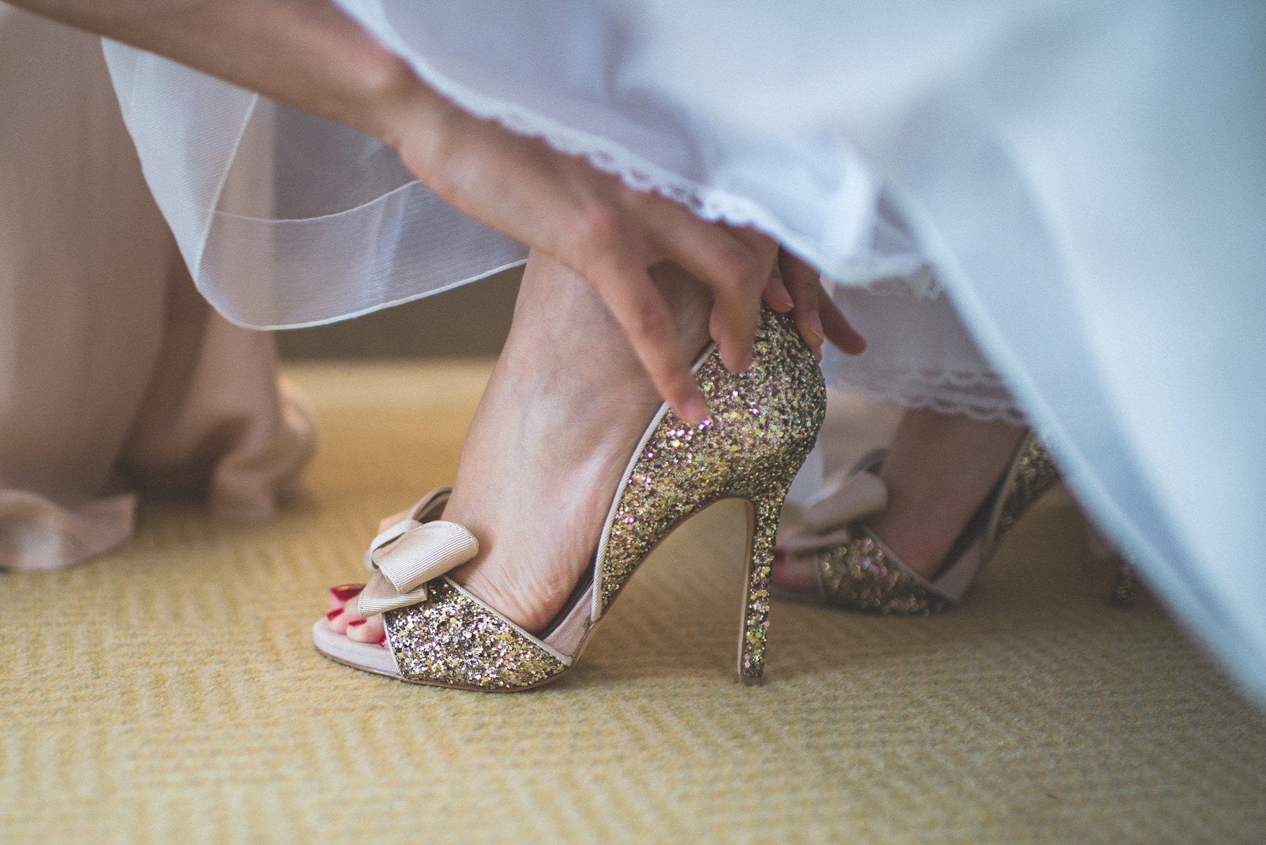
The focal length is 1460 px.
The distance from the camera to the nude grosgrain bow on shoe near (413, 556) is 24.0 inches.
Comparing pixel (237, 461) with the gold glitter high heel shoe near (632, 530), the nearer to the camera is the gold glitter high heel shoe near (632, 530).
The z-distance from the camera to pixel (1221, 454) is 18.1 inches.
The camera sees pixel (846, 417) at a depth of 36.5 inches.
Pixel (1169, 103) has a depth from the camera of 18.0 inches.
